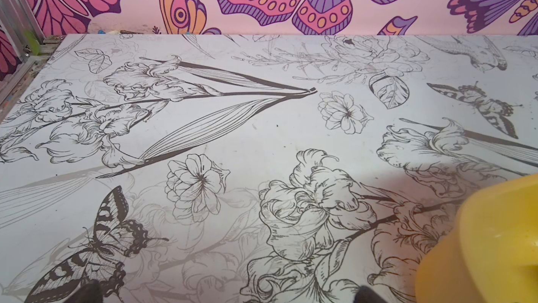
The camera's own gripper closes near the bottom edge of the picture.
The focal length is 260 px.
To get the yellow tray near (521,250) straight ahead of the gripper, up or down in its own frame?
down
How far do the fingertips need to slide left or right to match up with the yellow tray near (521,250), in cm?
right by 20.6 cm
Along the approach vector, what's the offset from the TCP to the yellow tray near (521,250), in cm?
approx. 7.1 cm
